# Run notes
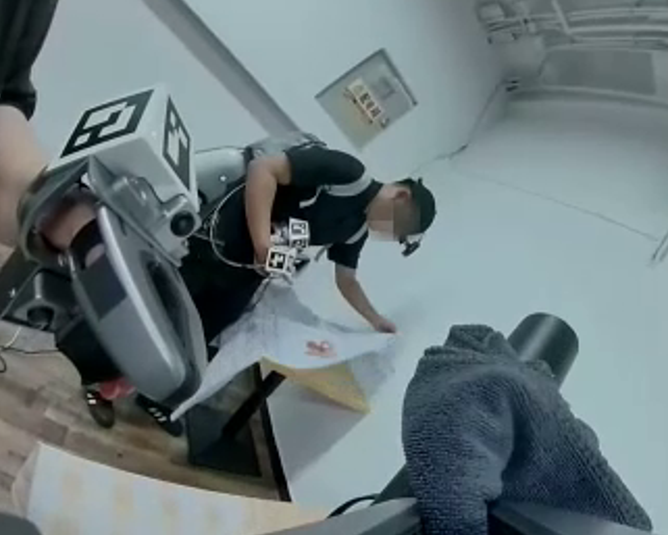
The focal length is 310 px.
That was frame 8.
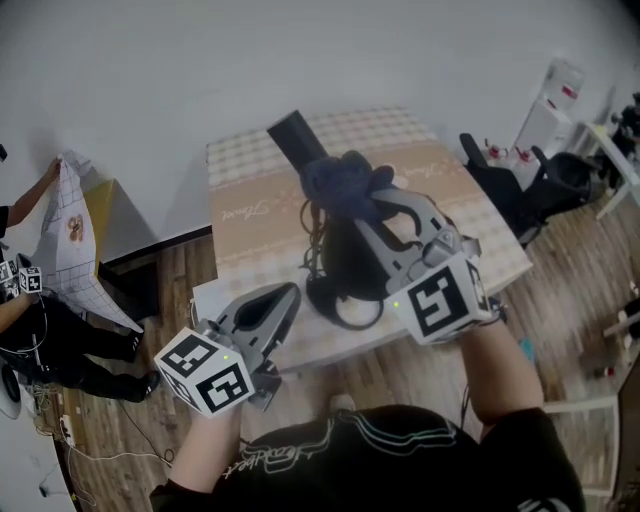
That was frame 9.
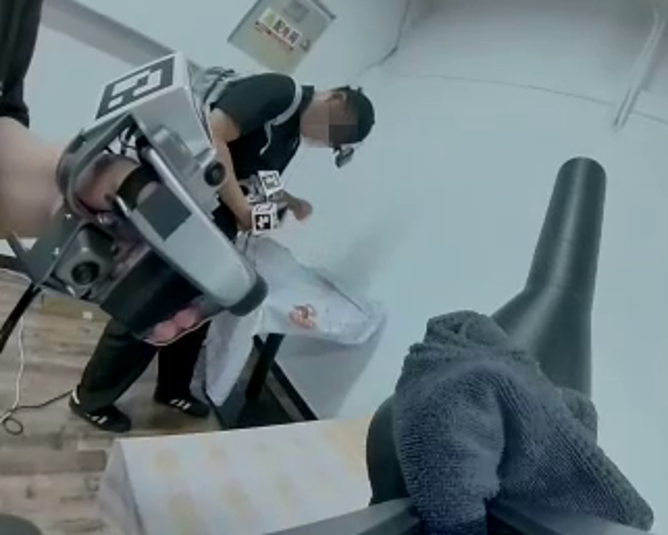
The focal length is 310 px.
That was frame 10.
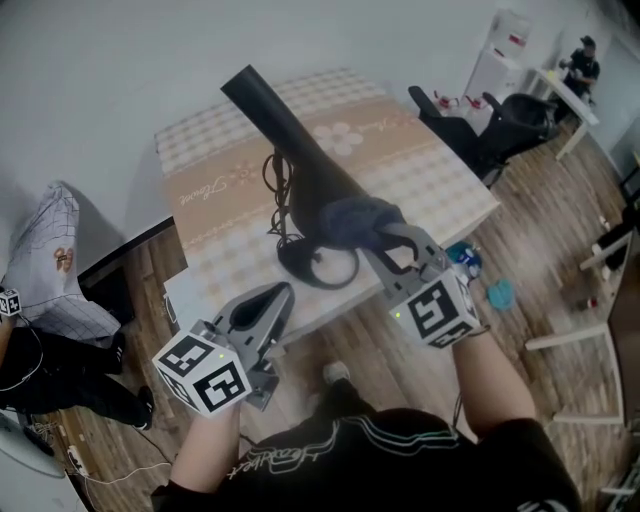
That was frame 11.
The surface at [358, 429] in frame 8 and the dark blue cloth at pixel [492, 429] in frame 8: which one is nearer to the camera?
The dark blue cloth at pixel [492, 429] in frame 8, it seems.
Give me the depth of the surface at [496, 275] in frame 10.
Close to 3.7ft.
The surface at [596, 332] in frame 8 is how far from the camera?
Depth: 2.7ft.
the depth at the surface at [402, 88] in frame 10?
Depth: 6.6ft.
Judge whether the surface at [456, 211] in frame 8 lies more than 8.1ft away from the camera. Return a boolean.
false
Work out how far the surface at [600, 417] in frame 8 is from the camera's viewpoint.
It's roughly 2.1ft from the lens.
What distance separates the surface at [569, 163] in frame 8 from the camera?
4.8ft.
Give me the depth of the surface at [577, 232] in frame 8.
I'd estimate 3.8ft.
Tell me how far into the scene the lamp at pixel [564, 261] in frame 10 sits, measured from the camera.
Its depth is about 0.5ft.
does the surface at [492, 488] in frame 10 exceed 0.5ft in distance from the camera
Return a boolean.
false
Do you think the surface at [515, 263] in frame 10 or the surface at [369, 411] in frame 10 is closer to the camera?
I'd say the surface at [515, 263] in frame 10.
